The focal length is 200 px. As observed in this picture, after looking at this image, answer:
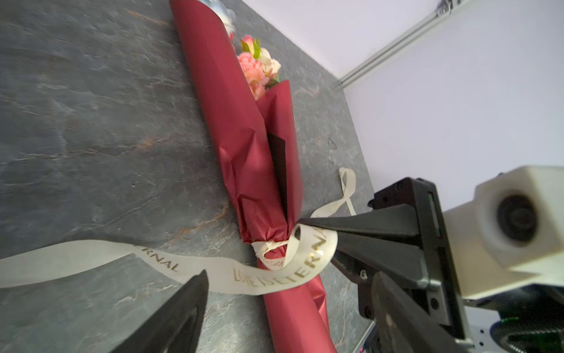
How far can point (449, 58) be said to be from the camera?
644 millimetres

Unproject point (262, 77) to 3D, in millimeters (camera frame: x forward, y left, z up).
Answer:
(304, 35, 138)

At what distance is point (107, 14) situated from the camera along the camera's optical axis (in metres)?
0.230

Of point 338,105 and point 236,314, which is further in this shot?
point 338,105

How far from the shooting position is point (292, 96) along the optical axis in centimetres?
48.8

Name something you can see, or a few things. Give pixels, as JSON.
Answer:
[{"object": "cream ribbon", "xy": [259, 278]}]

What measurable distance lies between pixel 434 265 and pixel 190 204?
234mm

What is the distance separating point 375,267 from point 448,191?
711mm

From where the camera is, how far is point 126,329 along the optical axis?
0.166 metres

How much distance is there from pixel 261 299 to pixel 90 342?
16.7cm

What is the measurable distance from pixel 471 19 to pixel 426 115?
0.920 feet

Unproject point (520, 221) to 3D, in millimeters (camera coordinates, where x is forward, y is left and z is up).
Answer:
(83, -99, -19)

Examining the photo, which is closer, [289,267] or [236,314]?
[289,267]

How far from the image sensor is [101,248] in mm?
170

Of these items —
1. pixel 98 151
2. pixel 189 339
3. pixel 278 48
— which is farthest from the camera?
pixel 278 48

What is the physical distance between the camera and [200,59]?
0.759ft

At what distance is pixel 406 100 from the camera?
724 millimetres

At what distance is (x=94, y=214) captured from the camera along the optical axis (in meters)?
0.173
